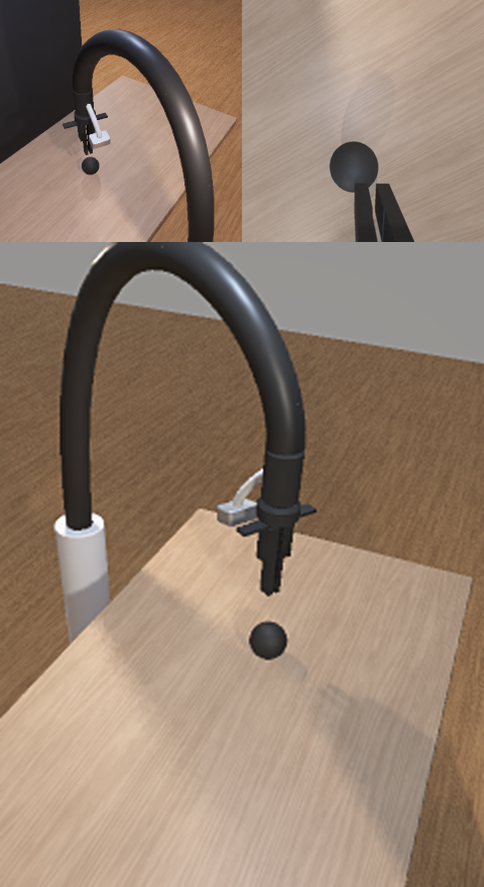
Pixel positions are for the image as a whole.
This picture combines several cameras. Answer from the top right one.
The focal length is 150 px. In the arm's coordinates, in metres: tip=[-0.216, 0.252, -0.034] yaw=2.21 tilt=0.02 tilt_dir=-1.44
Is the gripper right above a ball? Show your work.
Ball: at (353, 166)
Going straight down, the gripper lands at: (363, 158)
Offset right in the picture ≈ -0.010 m
Offset up in the picture ≈ -0.005 m
Picture right, in the arm's axes = (cos(yaw), sin(yaw)) = (cos(2.21), sin(2.21)) = (-0.597, 0.803)
Picture up, in the arm's axes = (-sin(yaw), cos(yaw)) = (-0.803, -0.597)
Move = offset right × picture right + offset up × picture up = -0.010 × (-0.597, 0.803) + (-0.005) × (-0.803, -0.597) = (0.010, -0.005) m
Goal = tip + move = (-0.216, 0.252) + (0.010, -0.005) = (-0.206, 0.247) m
Distance to move = √(0.010² + (-0.005)²) = 0.011 m
Lined up (within 0.02 m)? 0.011 < 0.02, so yes
